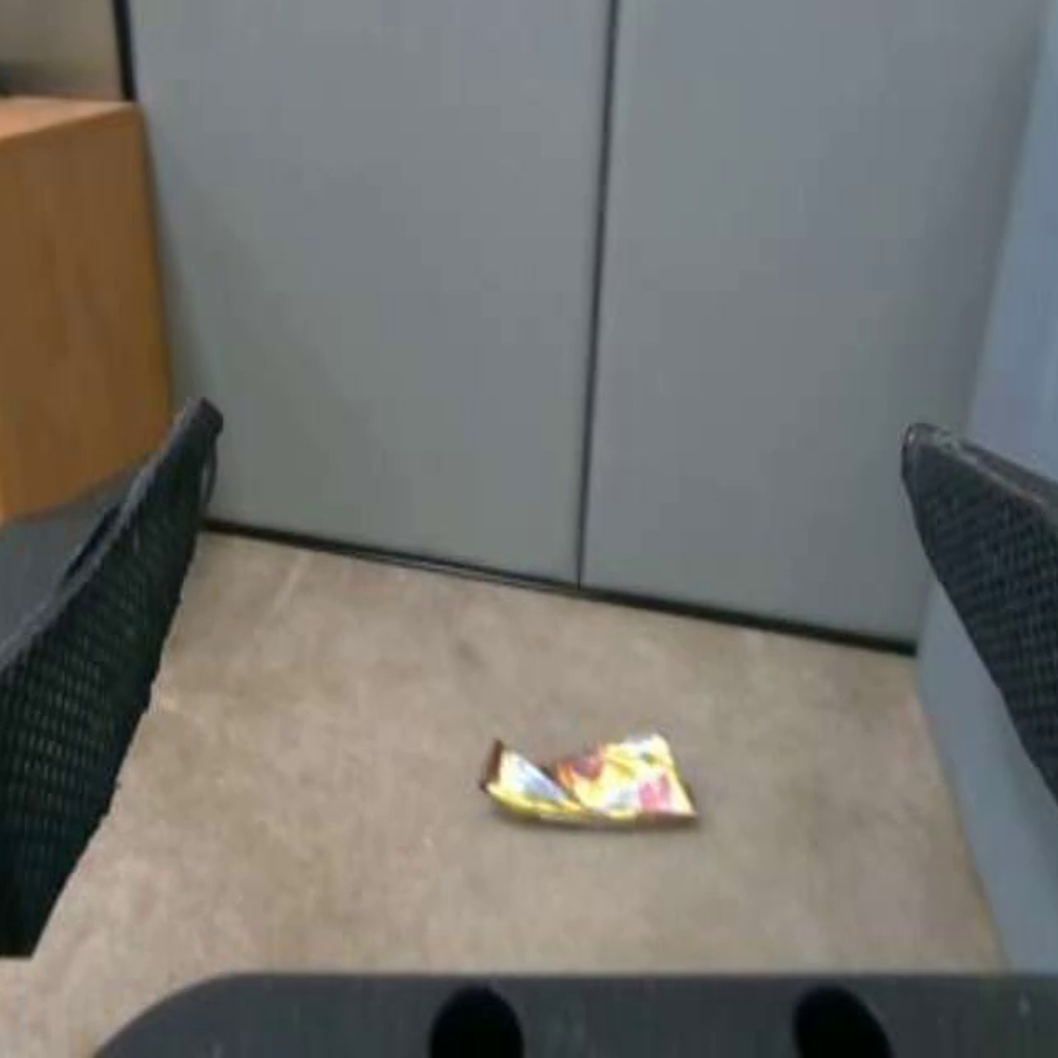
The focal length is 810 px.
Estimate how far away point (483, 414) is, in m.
0.984
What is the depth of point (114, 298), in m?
0.926
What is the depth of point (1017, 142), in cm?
77.2
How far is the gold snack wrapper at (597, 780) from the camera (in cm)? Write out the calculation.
Real size ≈ 18.8 cm
Endpoints: (481, 785), (680, 778)
Apparent size = √((680 - 481)² + (785 - 778)²) = 199 px
Depth = focal length · real size / apparent size = 810 · 18.8 / 199 = 76.5 cm
